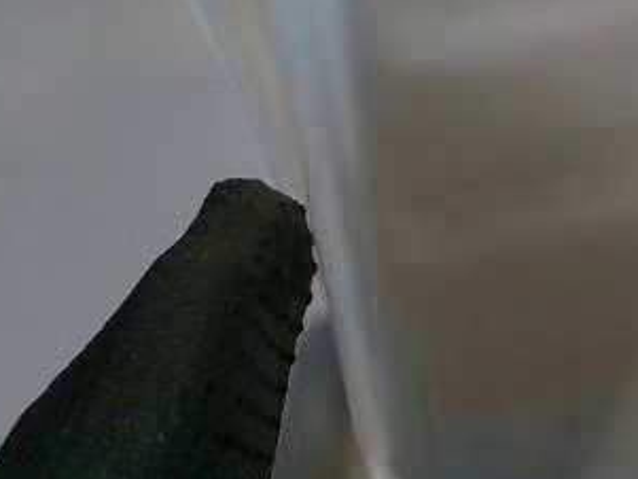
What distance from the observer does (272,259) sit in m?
0.080

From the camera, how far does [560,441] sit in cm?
6.3

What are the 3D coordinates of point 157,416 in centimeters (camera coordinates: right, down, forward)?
(-1.1, 1.2, 6.4)

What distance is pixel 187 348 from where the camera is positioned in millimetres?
69

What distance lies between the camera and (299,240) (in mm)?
87

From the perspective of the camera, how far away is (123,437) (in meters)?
0.063

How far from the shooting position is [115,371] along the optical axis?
0.223ft

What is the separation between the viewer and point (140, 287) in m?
0.076

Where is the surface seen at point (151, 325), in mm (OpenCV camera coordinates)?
(-13, 7, 72)

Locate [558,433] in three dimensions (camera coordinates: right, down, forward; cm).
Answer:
(1.8, 1.4, 6.4)

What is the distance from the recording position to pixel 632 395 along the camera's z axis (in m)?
0.062

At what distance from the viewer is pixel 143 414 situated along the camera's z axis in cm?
6.4
